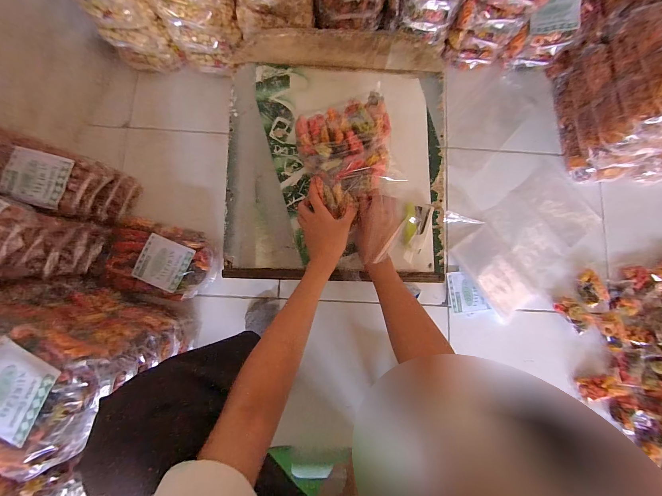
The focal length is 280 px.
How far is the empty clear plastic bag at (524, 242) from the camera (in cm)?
68.4
